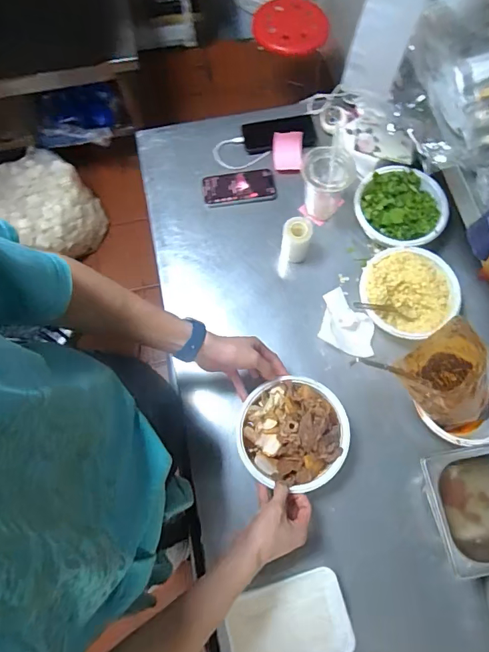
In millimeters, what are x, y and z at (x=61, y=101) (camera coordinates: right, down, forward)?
(-639, -788, 1555)

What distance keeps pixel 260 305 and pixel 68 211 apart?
41.47 inches

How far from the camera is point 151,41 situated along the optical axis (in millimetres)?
2151

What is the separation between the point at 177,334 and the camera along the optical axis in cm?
59.7

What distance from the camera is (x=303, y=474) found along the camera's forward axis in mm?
664

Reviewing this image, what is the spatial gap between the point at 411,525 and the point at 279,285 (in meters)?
0.48

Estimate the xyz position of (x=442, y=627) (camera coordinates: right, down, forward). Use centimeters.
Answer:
(31.7, 47.9, 70.0)

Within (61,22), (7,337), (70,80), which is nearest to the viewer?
(7,337)

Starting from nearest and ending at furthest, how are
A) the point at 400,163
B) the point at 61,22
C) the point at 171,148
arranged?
the point at 400,163 → the point at 171,148 → the point at 61,22

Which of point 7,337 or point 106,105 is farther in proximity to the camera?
point 106,105

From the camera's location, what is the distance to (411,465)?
2.428 feet

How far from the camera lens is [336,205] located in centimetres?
87.7

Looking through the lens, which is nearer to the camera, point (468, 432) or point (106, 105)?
point (468, 432)

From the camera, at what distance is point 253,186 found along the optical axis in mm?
898

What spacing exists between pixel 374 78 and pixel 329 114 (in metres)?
0.26

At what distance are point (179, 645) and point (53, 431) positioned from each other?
30.1 centimetres

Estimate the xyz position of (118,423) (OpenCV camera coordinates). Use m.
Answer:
(-0.130, 0.100, 0.469)

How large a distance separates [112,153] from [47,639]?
1.70m

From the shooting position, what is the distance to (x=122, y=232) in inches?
70.58

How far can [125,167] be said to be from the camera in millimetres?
1737

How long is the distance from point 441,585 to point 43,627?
65.3cm

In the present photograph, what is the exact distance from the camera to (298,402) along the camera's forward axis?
690mm
